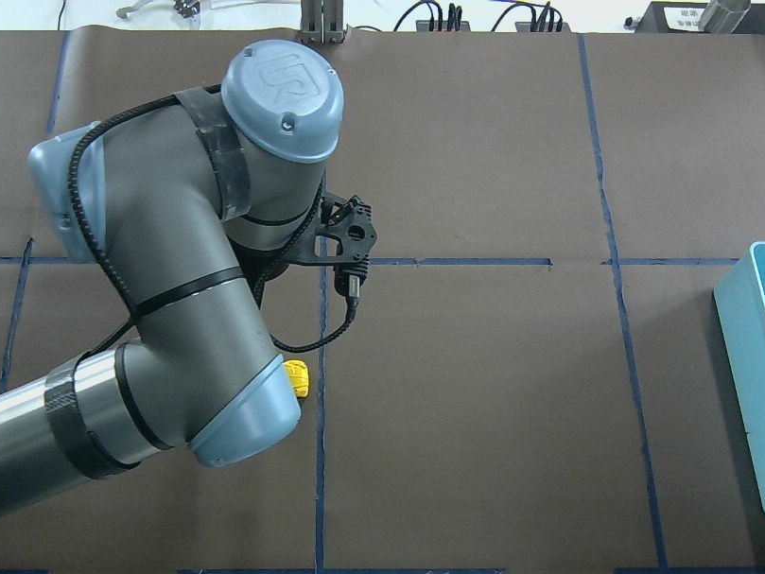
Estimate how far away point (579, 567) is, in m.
0.76
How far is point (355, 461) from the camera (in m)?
0.80
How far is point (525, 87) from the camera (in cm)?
100.5
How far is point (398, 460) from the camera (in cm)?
80.1
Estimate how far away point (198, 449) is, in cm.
40.3
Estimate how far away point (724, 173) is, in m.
0.95
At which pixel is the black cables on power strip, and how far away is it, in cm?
(551, 21), 113.0 cm
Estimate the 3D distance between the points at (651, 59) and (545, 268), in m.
0.42
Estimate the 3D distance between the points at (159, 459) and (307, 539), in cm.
20.4
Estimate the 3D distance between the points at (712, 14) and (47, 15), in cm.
114.0
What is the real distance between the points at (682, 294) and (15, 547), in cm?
89.6
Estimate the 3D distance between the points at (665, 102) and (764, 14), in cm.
32.0
